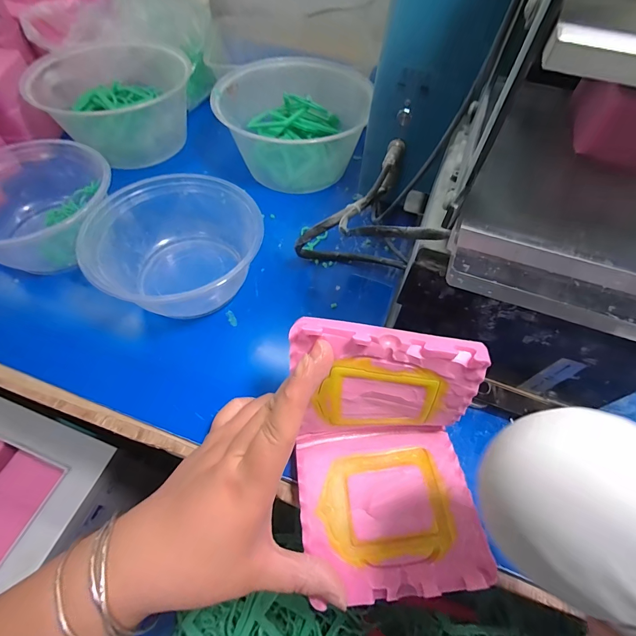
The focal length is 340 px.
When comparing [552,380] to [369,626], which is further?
[369,626]

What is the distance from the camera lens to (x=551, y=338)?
19.2 centimetres

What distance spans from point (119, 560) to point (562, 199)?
27.5 centimetres

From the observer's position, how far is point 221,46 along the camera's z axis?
1.440 feet

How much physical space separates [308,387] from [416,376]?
2.36 inches

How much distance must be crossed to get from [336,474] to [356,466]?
0.55 inches

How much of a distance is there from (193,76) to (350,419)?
457 mm

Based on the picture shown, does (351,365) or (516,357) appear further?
(516,357)

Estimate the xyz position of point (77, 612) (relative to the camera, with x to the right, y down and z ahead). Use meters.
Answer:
(-0.118, 0.145, 0.169)

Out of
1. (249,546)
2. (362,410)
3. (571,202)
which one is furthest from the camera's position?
(362,410)

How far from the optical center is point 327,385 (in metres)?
0.198

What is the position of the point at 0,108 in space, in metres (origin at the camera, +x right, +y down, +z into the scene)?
(-0.324, -0.214, 0.352)

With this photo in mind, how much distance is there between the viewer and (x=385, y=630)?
28.5 centimetres

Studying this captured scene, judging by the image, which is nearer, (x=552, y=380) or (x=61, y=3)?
(x=552, y=380)

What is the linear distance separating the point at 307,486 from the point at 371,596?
0.065m

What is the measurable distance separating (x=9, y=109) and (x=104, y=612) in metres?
0.459

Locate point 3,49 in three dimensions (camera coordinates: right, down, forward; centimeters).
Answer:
(-33.4, -28.5, 36.6)

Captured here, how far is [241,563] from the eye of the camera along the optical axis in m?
0.176

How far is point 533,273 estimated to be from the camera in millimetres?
129

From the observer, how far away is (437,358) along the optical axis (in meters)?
0.174

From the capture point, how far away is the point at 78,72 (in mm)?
411

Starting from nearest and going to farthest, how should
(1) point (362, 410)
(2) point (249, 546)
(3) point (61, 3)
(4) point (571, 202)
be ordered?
(4) point (571, 202) < (2) point (249, 546) < (1) point (362, 410) < (3) point (61, 3)

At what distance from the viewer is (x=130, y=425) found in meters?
0.248
